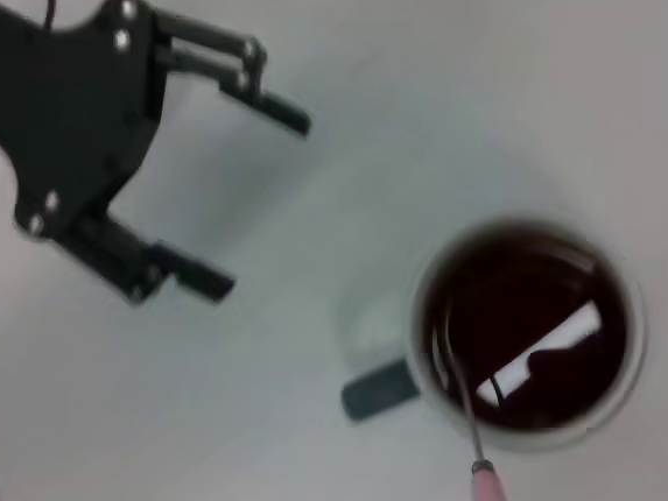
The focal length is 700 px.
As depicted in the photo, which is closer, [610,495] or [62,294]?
[610,495]

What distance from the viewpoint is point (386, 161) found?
351mm

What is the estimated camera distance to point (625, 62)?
32.7 centimetres

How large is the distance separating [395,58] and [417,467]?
0.20 metres

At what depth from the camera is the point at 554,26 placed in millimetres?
338

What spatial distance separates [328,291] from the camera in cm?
34.9

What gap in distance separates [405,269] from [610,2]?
0.16 m

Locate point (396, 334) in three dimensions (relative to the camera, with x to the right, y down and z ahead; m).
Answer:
(0.030, 0.041, 0.337)

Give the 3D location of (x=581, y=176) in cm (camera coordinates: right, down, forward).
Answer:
(11.3, -3.4, 32.5)

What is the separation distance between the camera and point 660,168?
316 mm

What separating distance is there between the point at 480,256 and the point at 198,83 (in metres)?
0.20

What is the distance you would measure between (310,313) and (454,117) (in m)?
0.12

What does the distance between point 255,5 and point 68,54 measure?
7.24 inches

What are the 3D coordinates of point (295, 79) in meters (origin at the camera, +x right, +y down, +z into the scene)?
(-0.020, -0.089, 0.372)

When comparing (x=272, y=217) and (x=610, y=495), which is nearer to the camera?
(x=610, y=495)

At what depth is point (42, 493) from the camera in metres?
0.37

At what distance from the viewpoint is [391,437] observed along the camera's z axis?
1.080ft

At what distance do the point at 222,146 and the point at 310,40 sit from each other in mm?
72

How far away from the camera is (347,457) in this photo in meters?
0.33

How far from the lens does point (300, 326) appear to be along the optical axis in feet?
1.15

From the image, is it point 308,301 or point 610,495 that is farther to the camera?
point 308,301
